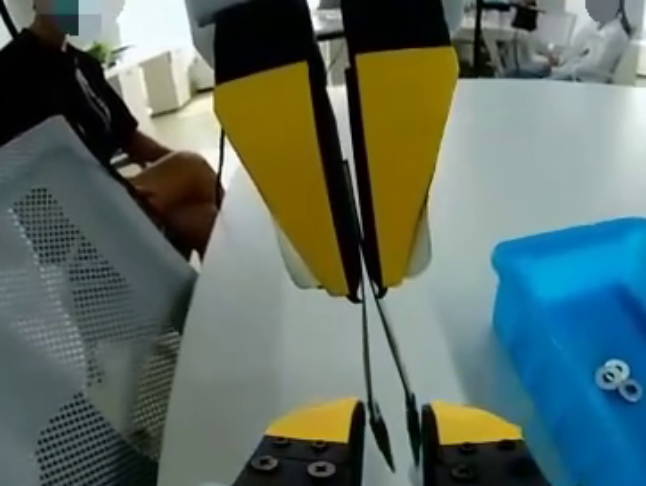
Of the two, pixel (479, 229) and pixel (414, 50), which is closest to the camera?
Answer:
pixel (414, 50)
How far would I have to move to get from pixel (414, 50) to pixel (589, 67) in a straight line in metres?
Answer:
approx. 2.193 meters
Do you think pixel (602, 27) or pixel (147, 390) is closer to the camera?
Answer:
pixel (147, 390)
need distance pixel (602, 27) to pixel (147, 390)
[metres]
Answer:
approx. 2.419 meters
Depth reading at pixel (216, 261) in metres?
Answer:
approx. 0.287 meters
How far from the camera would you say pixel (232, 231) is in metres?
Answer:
approx. 0.320 meters
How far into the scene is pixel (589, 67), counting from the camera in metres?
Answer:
approx. 1.496 meters
